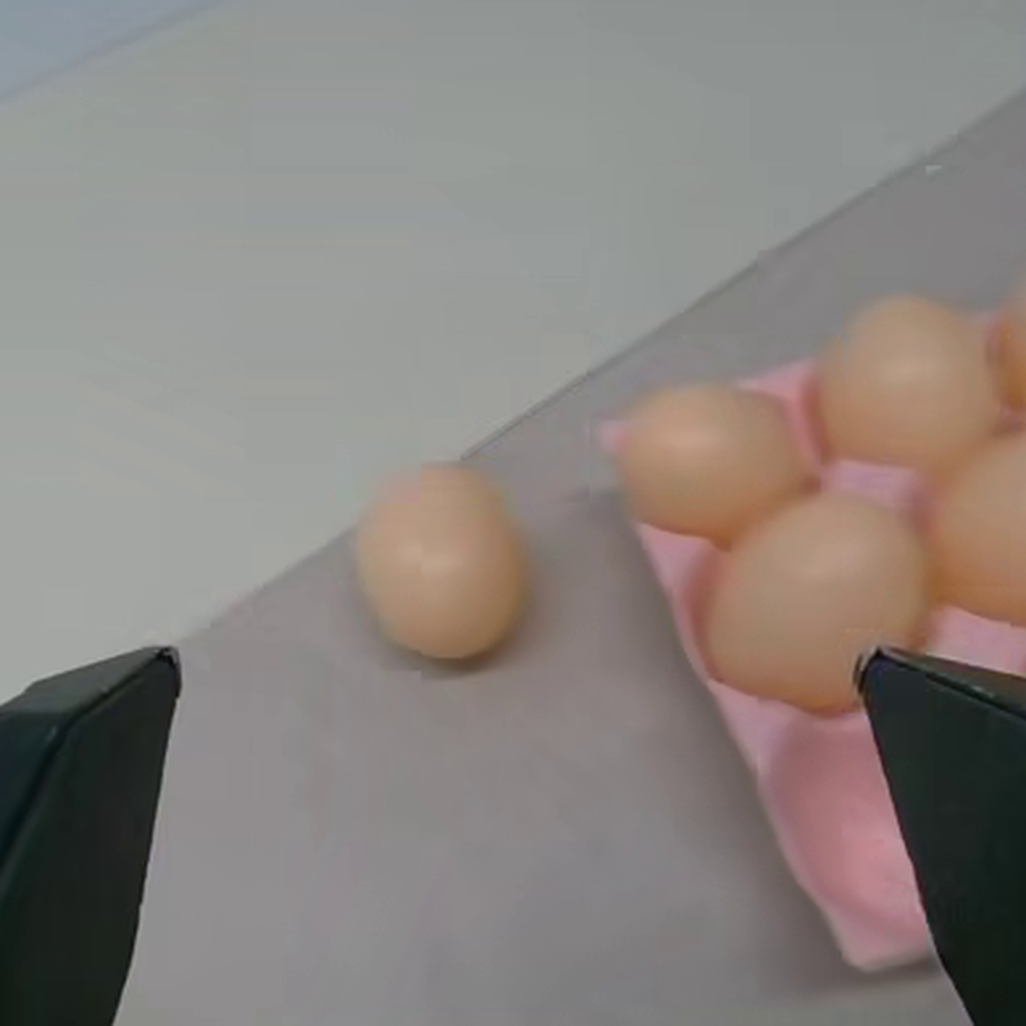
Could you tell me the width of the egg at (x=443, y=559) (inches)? 1.5 in.
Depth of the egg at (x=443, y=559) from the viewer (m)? 0.227 m.
